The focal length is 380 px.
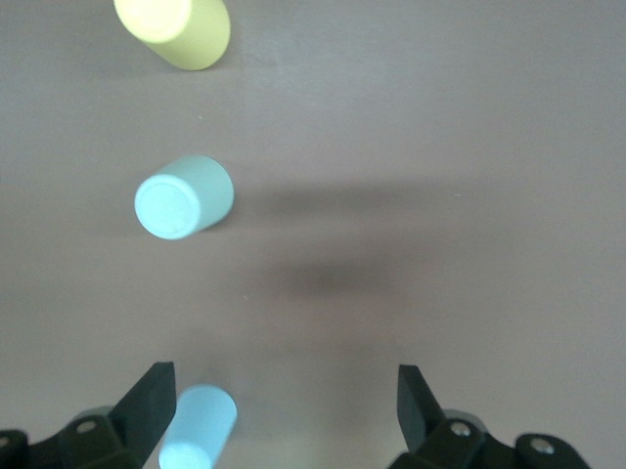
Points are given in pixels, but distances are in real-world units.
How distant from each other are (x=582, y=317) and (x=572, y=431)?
0.526ft

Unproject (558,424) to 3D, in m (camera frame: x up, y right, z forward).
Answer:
(-0.235, 0.301, 0.466)

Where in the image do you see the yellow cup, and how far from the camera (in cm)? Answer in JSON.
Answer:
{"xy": [175, 29], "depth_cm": 27.8}

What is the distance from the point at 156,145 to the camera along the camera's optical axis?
380 mm

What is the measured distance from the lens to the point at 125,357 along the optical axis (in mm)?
451

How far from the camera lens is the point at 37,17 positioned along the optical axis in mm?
349

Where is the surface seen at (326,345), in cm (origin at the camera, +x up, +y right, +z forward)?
(-12.7, 1.2, 44.0)

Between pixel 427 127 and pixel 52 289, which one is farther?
pixel 52 289

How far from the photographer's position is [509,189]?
38.4 centimetres

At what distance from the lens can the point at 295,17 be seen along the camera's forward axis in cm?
34.4

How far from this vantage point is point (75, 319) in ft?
1.438

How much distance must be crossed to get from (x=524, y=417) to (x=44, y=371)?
0.594 metres

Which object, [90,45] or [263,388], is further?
[263,388]

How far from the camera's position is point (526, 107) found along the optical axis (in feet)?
1.187

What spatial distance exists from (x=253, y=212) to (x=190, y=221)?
0.092 metres

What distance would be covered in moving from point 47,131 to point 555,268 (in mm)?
549

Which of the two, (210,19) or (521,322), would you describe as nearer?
(210,19)

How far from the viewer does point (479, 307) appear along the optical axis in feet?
1.386
